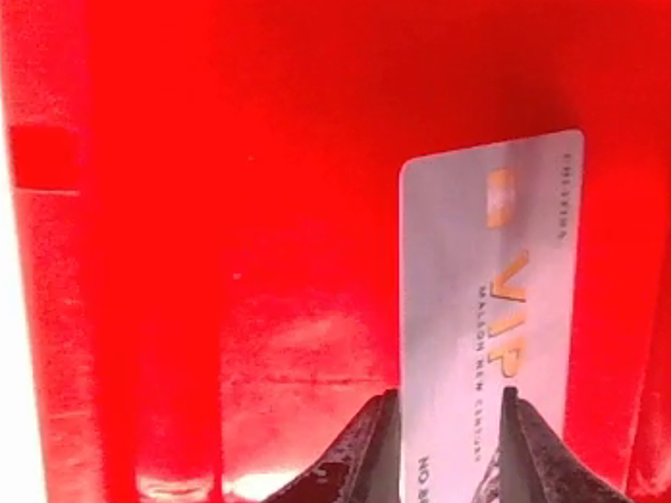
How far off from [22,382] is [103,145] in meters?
0.107

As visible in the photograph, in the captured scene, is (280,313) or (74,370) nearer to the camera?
(74,370)

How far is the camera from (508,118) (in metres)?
0.171

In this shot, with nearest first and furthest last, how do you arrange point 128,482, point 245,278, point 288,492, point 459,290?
point 288,492, point 128,482, point 459,290, point 245,278

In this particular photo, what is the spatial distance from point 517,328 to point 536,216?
0.023m

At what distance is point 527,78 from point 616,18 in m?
0.021

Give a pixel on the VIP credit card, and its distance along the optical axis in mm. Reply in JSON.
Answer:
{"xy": [490, 301], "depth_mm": 159}

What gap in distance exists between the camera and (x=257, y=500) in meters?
0.198

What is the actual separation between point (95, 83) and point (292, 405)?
0.108 metres

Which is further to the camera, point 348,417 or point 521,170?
point 348,417

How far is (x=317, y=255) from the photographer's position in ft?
0.592

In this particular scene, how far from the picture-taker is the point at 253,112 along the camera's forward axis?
171 millimetres

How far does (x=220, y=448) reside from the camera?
19.3 centimetres

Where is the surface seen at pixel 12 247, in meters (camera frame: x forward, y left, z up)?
(0.183, 0.066, 0.000)

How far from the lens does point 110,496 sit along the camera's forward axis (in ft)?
0.383

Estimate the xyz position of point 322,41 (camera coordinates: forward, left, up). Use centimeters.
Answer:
(16.7, 0.2, 4.0)

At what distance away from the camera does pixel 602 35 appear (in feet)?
0.544

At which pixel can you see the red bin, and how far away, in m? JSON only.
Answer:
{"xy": [47, 243], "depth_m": 0.102}

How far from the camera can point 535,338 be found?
0.557 feet
